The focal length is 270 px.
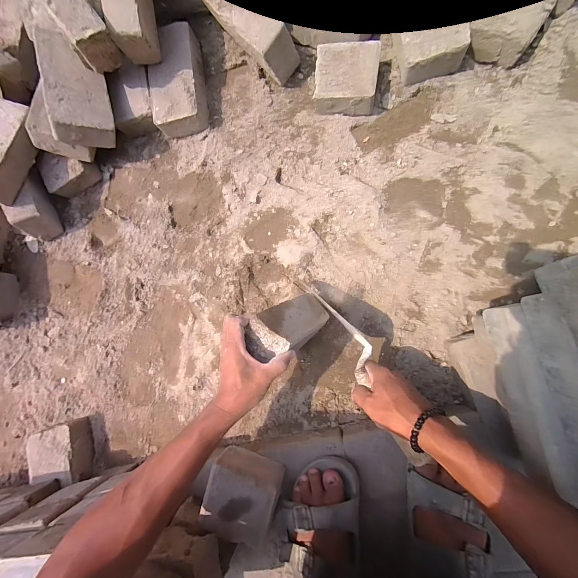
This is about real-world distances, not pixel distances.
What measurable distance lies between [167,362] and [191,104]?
1.778 feet

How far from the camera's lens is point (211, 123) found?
601mm

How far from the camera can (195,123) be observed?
0.578 meters

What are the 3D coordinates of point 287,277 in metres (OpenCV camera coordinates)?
(-0.002, -0.023, 0.534)

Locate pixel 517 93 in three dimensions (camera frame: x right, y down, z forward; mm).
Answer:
(413, -352, 483)

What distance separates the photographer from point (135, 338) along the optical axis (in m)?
0.601

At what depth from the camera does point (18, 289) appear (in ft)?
2.100

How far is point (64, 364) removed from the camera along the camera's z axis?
2.048ft

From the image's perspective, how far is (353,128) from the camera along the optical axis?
541mm

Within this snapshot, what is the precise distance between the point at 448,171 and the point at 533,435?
43.2 cm

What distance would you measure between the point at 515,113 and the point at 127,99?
0.765 metres

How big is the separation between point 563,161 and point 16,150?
1.027m

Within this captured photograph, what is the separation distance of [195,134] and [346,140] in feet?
1.121

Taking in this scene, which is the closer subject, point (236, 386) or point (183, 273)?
point (236, 386)

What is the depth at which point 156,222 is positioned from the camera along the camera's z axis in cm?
61.5

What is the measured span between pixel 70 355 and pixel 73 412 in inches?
5.02

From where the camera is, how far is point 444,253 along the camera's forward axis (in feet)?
1.602

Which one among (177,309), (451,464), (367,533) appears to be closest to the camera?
(451,464)

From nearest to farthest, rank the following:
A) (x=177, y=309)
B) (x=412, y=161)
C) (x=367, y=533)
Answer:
(x=367, y=533)
(x=412, y=161)
(x=177, y=309)

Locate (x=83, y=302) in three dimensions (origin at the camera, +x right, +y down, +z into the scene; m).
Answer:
(-0.488, 0.031, 0.637)

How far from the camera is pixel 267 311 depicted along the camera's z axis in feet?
1.225

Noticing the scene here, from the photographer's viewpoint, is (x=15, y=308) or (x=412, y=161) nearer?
(x=412, y=161)

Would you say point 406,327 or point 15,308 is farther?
point 15,308
